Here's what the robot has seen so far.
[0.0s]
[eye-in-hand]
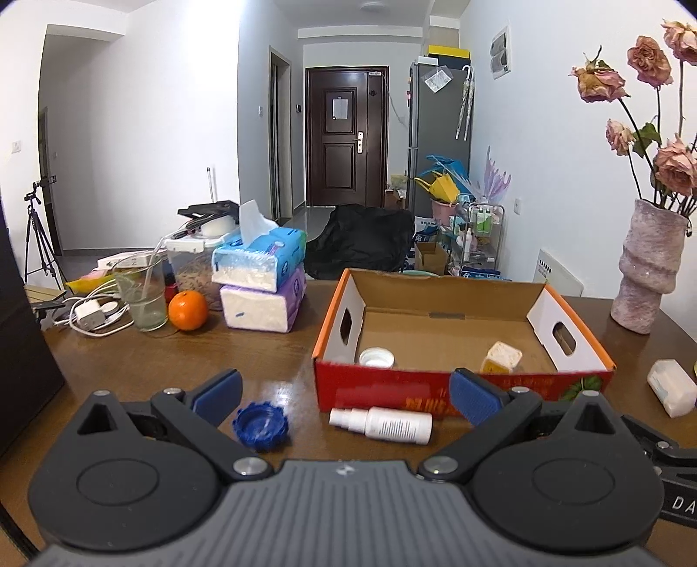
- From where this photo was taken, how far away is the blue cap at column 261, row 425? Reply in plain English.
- Estimated at 29.1 cm.
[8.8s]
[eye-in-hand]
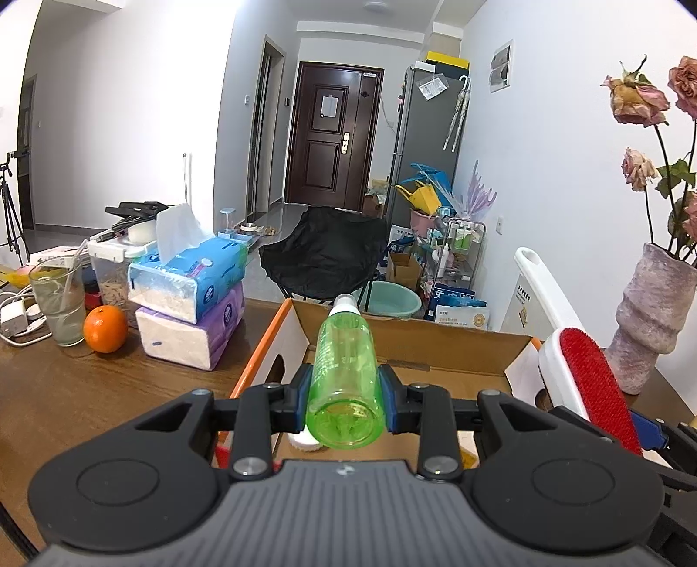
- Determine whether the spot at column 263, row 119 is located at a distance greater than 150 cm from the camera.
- yep
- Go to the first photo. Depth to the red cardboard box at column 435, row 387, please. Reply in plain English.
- Roughly 28.7 cm from the viewpoint.
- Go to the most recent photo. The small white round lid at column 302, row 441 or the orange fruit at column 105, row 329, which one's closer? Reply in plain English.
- The small white round lid is the nearer one.
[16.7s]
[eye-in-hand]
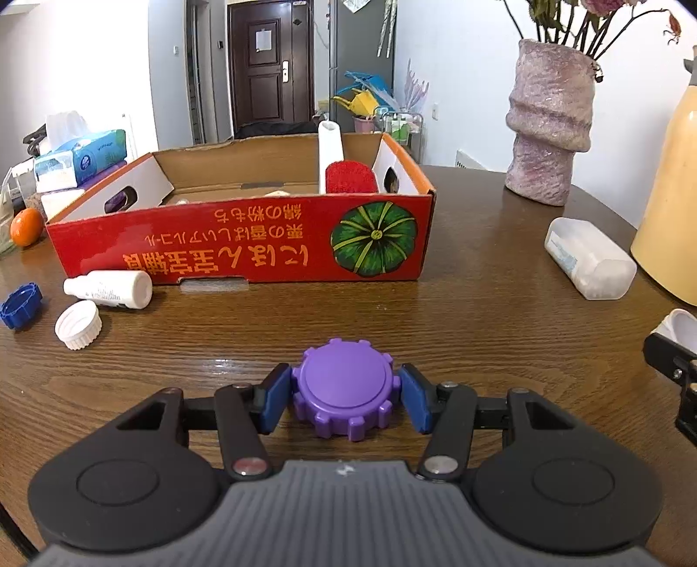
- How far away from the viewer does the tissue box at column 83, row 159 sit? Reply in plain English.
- Roughly 30.1 cm.
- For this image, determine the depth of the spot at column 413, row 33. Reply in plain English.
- Looks like 169.5 cm.
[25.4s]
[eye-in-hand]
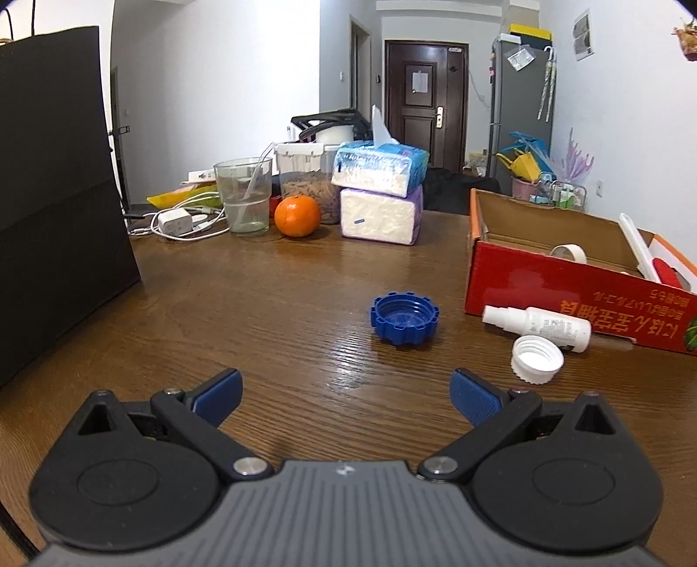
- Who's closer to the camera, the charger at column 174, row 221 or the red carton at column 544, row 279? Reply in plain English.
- The red carton, by the look of it.
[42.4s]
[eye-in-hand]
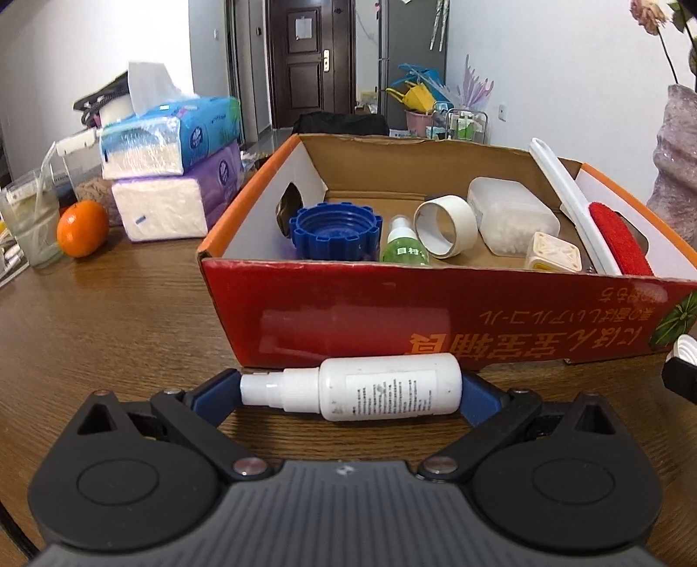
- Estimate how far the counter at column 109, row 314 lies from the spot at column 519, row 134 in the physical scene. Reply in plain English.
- About 164.3 cm, straight-line.
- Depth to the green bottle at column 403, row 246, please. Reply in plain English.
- Looks like 20.8 cm.
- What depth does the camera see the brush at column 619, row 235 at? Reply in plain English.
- Approximately 18.9 cm.
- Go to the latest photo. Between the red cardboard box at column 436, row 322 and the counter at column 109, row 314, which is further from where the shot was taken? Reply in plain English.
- The counter is more distant.
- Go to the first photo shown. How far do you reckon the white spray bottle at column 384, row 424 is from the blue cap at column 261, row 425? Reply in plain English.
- They're about 11.8 cm apart.
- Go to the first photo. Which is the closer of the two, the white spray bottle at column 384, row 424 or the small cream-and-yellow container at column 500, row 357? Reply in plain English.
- The white spray bottle sits closer.
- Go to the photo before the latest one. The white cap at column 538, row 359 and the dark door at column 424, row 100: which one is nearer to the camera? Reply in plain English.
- The white cap is closer.
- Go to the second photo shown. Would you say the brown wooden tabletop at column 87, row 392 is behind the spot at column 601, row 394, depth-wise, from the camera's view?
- yep
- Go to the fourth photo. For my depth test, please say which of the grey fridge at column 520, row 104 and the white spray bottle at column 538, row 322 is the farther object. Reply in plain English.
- The grey fridge, by depth.
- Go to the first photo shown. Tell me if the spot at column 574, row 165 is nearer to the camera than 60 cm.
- nope
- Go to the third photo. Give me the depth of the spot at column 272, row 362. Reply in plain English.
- Depth: 18.2 cm.
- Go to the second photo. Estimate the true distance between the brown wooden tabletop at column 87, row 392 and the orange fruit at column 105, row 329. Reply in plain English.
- 8.4 cm or so.
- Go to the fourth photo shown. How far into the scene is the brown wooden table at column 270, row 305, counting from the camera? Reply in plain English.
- 29.7 cm from the camera.
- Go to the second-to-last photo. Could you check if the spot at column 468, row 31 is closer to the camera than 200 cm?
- nope
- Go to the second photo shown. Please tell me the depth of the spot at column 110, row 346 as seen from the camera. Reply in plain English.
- Looks like 32.5 cm.
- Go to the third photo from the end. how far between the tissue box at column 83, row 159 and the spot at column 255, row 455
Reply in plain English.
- Estimated: 45.9 cm.
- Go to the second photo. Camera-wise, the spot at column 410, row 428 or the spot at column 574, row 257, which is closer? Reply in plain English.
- The spot at column 410, row 428, it seems.
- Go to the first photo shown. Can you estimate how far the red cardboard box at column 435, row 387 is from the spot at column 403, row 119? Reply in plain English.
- About 452.6 cm, straight-line.
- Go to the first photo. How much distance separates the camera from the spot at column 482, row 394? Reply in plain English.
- Roughly 10.5 cm.
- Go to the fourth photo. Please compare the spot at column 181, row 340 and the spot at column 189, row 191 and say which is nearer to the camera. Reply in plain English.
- It looks like the spot at column 181, row 340 is nearer.
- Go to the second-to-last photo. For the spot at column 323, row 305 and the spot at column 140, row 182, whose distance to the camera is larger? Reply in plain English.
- Farther: the spot at column 140, row 182
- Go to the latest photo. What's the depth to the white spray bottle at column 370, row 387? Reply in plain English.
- Estimated at 12.4 cm.
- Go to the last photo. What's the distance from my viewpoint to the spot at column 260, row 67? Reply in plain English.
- About 332.4 cm from the camera.
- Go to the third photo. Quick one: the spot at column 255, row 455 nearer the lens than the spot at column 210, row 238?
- yep
